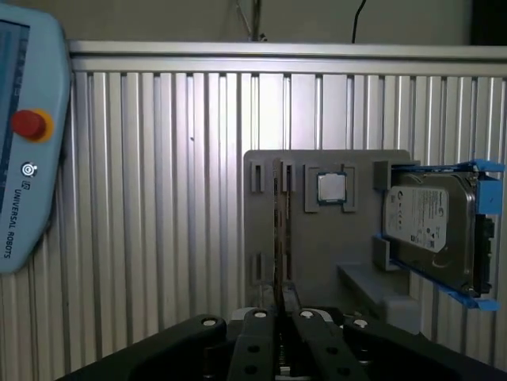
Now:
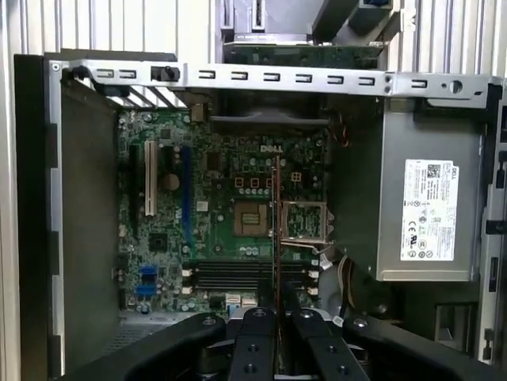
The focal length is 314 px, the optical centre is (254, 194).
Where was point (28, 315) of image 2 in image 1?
out of view
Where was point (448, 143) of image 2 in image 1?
out of view
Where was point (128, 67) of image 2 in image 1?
out of view
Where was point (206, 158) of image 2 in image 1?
out of view
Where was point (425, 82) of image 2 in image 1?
out of view
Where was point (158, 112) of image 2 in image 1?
hidden
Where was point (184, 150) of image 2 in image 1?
out of view
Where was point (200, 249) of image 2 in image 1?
out of view
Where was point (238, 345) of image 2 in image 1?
on the gripper
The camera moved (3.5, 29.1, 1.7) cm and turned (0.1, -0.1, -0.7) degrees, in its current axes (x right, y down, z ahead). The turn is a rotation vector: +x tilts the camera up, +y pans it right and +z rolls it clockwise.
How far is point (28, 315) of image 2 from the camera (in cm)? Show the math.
Same point in image 1: out of view, so can't triangulate
Estimated depth ≈ 22.0 cm
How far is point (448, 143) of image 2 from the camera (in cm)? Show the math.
Same point in image 1: out of view, so can't triangulate
Estimated depth ≈ 23.6 cm
